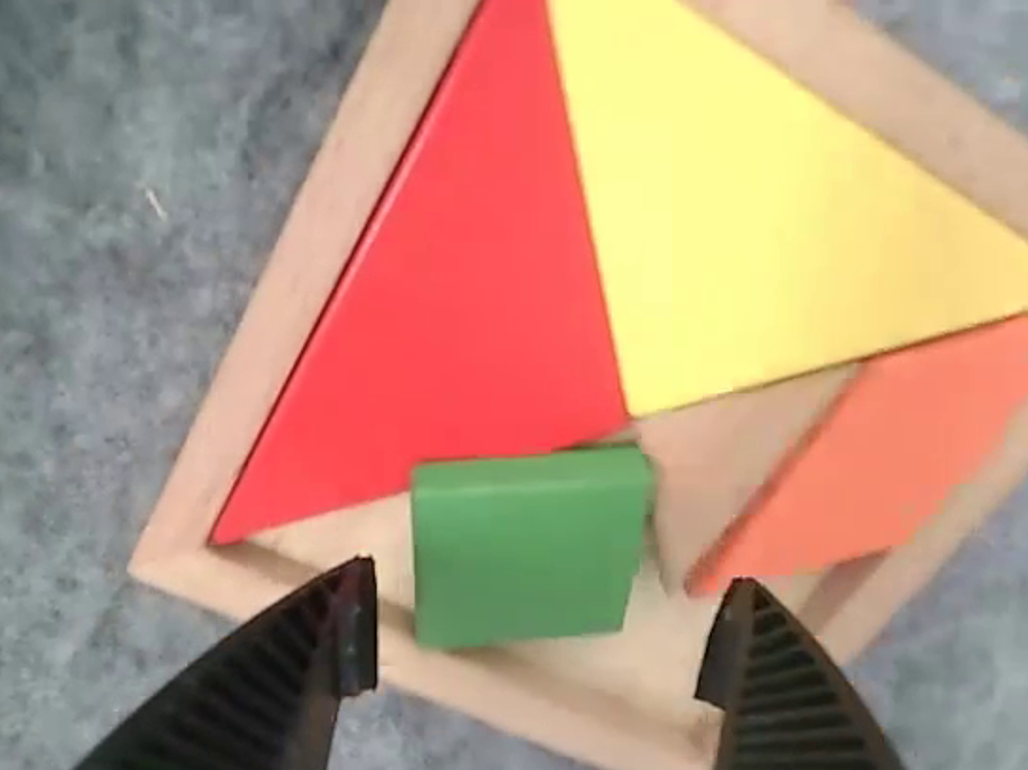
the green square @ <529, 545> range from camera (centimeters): 13.7
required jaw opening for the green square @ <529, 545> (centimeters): 3.7
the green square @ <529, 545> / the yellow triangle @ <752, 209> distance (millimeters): 60
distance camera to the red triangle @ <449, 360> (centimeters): 12.8
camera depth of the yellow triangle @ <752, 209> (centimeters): 12.0
